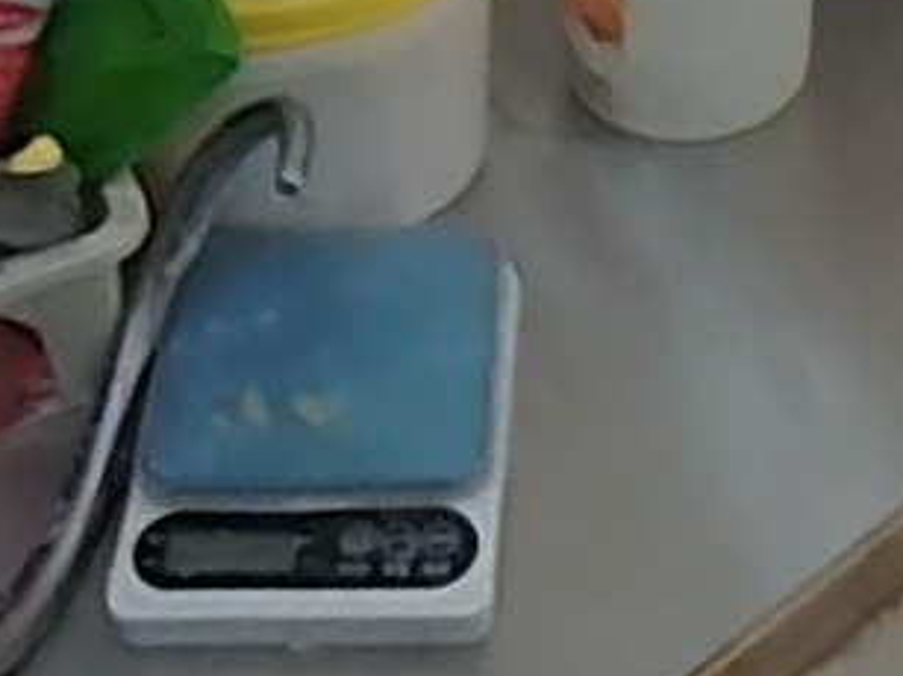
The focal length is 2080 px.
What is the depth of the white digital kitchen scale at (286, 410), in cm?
78.3
